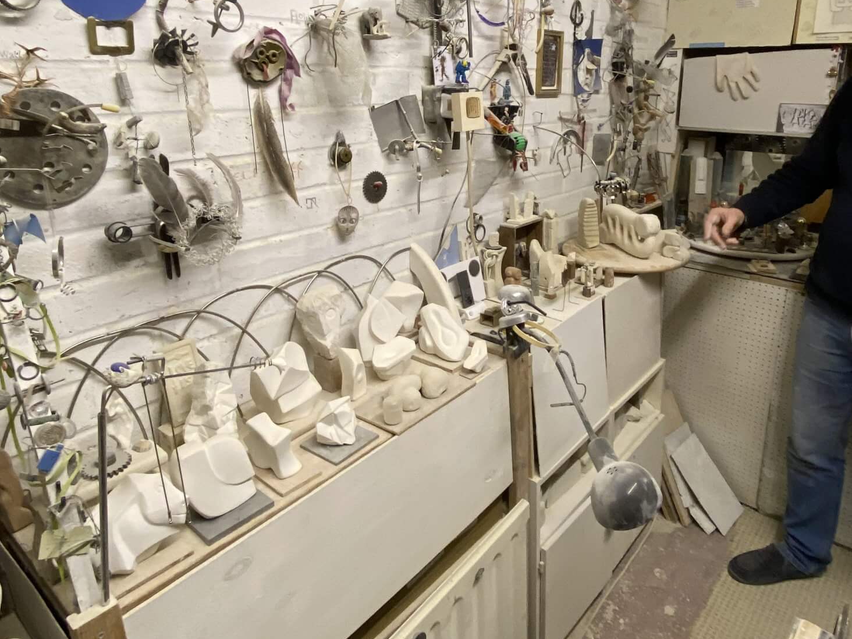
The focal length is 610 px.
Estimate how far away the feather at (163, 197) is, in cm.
88.6
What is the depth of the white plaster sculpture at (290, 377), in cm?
96.5
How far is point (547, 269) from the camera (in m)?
1.59
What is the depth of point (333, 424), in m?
0.94
